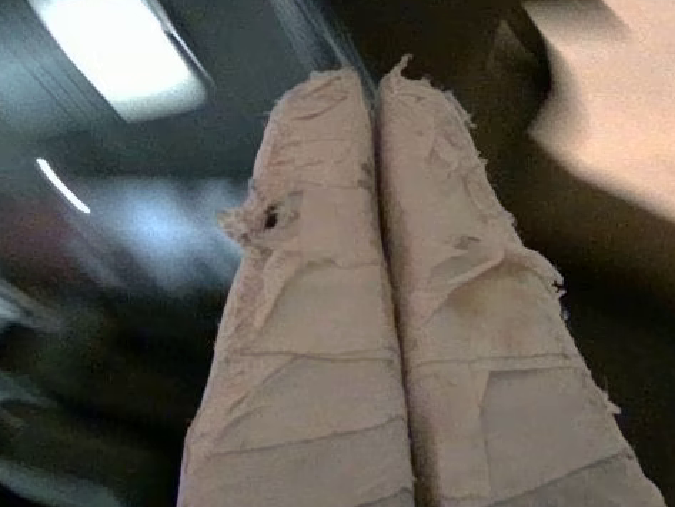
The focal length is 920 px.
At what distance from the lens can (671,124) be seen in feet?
1.418

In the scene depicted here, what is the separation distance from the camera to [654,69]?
0.404 metres

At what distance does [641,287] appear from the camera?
572mm

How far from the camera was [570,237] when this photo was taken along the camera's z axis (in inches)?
21.29

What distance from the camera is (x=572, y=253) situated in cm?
55.3

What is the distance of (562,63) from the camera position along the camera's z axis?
417mm

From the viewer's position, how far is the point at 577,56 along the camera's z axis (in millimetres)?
410

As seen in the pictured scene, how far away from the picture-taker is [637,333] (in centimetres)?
54.8
